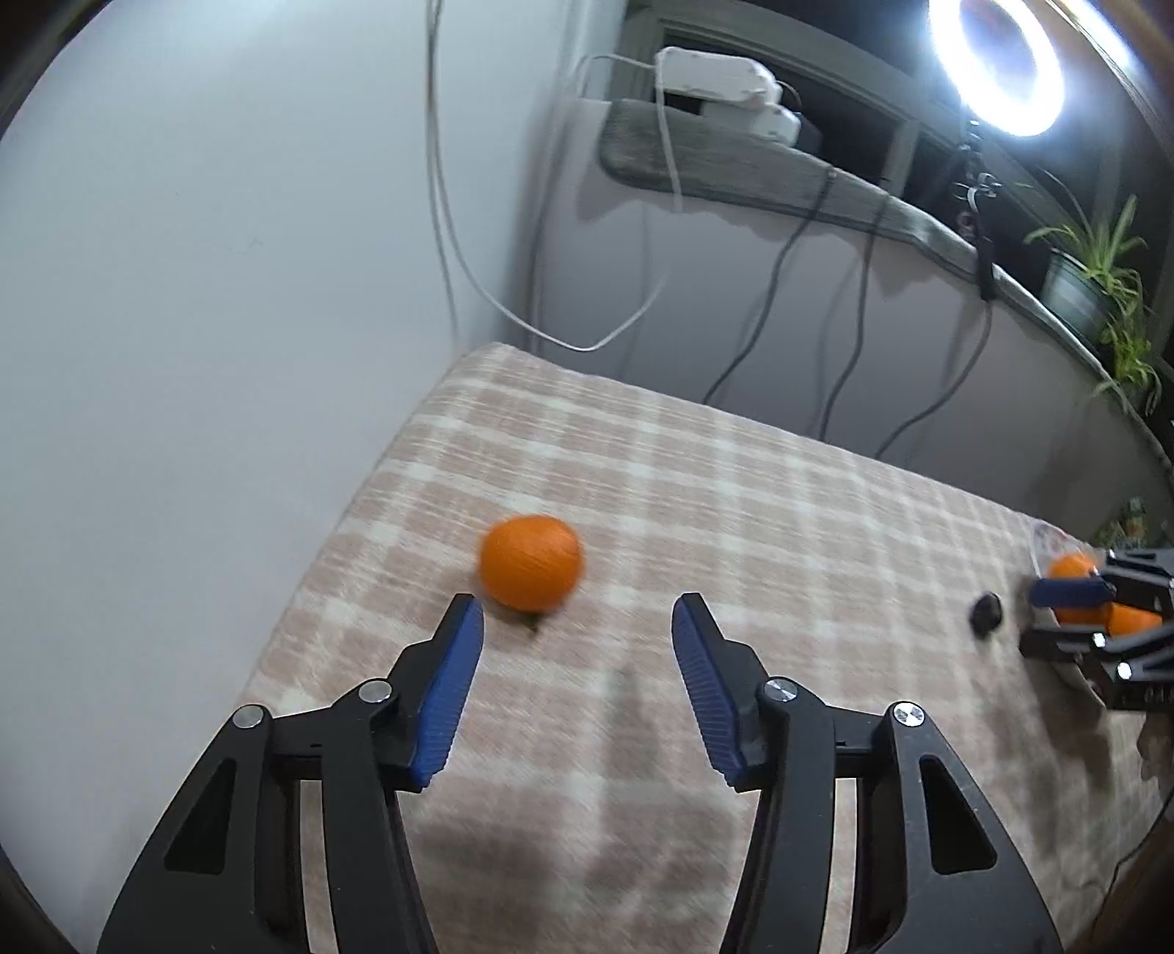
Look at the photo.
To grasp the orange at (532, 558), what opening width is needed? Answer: approx. 35 mm
